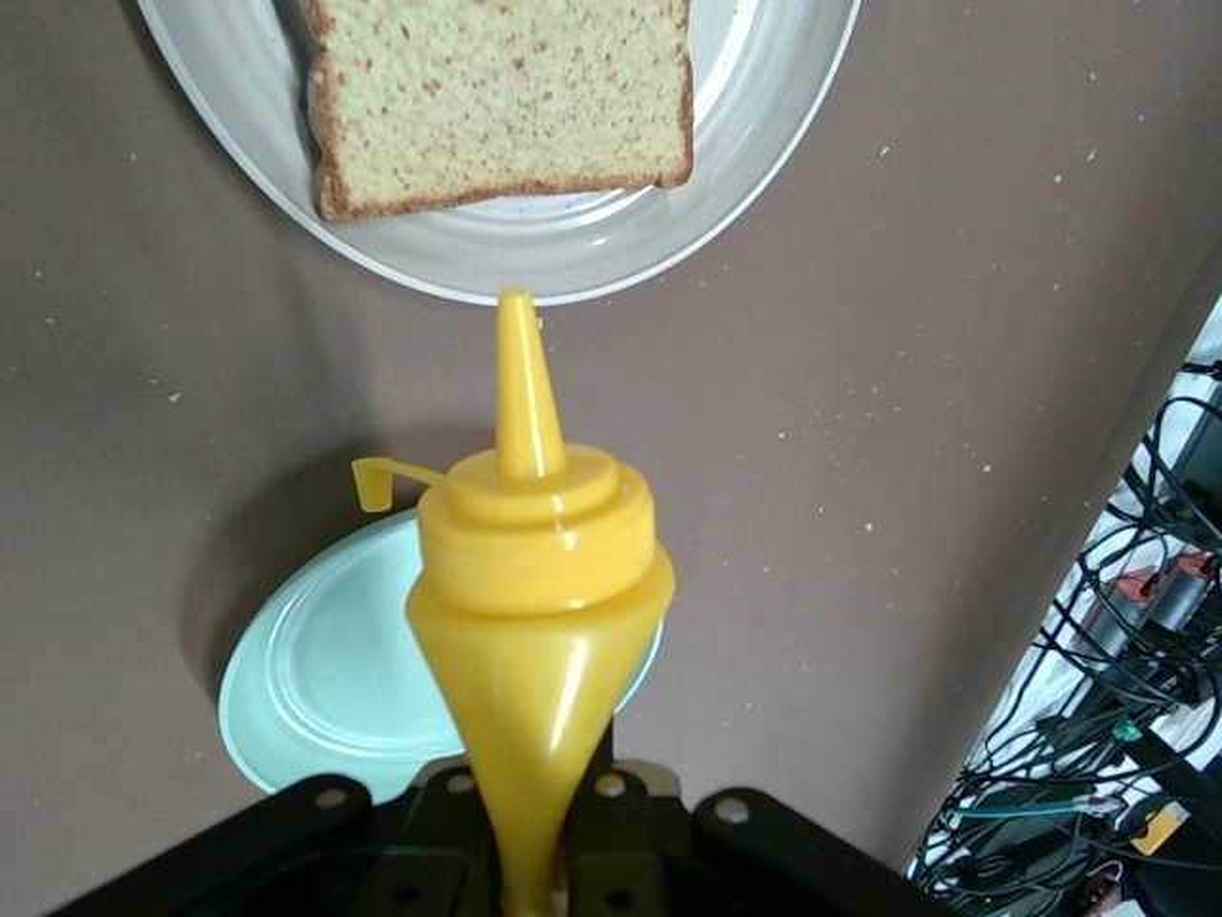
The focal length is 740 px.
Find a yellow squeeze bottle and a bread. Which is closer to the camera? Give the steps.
Yellow squeeze bottle: at (545, 587), depth: about 10.5 cm
Bread: at (447, 104), depth: about 19.8 cm
Comparison: 10.5 < 19.8
Answer: yellow squeeze bottle
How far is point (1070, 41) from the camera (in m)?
0.299
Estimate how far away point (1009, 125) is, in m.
0.311
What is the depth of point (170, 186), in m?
0.207
